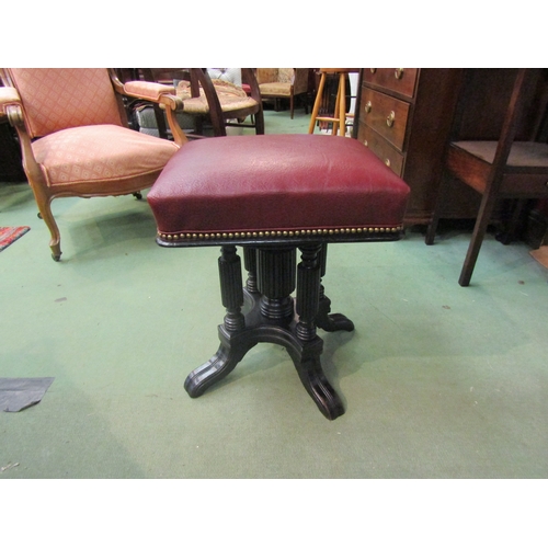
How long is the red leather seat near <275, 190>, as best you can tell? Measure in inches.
Approximately 15.5 in
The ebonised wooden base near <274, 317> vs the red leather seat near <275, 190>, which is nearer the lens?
The red leather seat
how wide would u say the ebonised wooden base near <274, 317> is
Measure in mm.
Approximately 375 mm
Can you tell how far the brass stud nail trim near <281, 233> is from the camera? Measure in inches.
Approximately 29.3 in
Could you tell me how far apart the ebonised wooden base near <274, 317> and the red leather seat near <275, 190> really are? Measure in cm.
Approximately 38.5 cm
